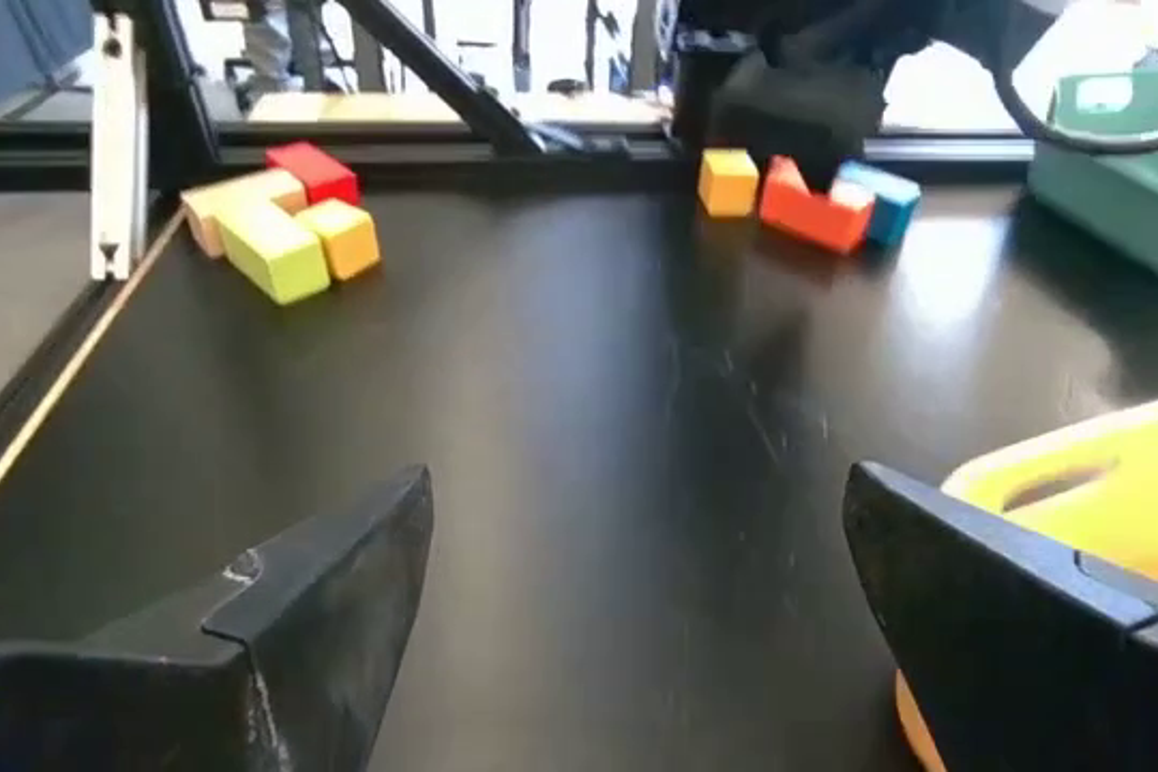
As the camera sees it, on which side, left or right, is the orange block at column 822, row 217 free to be touched without a sideways swipe also catching the orange-yellow block at column 331, row 217? Return JSON. Answer: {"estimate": "right"}
Facing the camera, which way do I nudge the orange-yellow block at column 331, row 217 so it gets nearer the orange block at column 822, row 217, my left or right? Return JSON. Answer: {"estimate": "left"}
